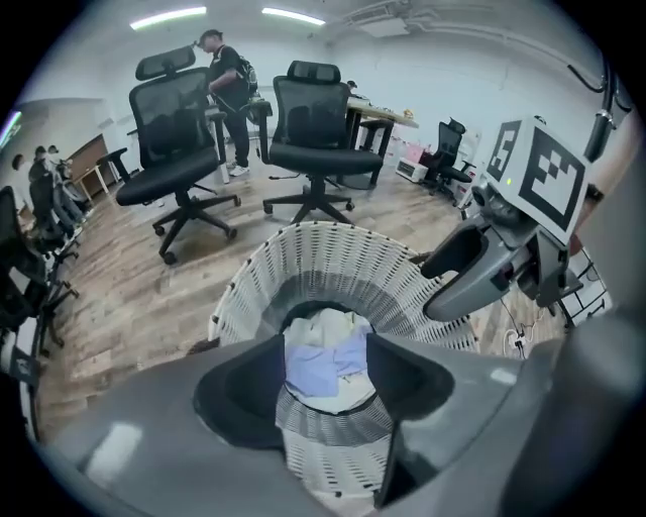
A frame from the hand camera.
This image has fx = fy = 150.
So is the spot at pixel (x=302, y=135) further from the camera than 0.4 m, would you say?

yes

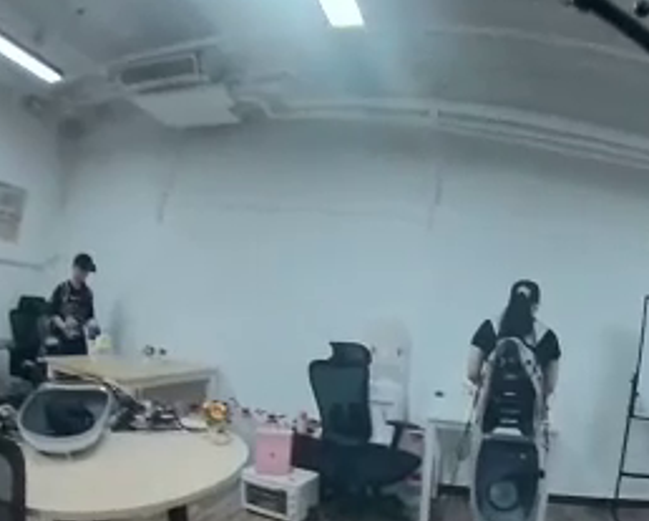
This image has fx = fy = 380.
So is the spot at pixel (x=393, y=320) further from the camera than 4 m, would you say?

no

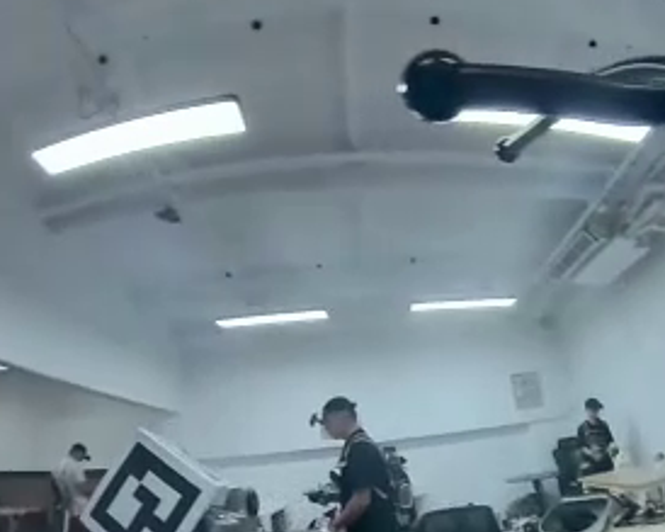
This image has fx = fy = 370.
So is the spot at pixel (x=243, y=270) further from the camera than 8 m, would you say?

no

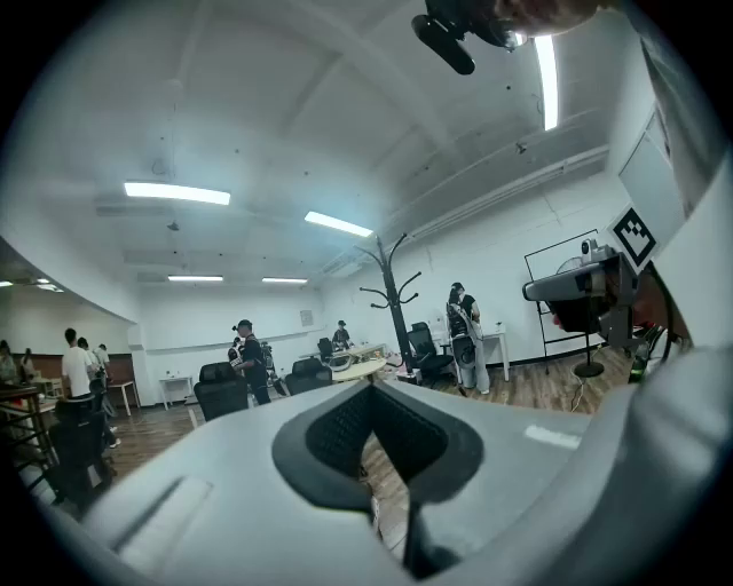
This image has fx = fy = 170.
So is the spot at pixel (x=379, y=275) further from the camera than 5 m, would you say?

no

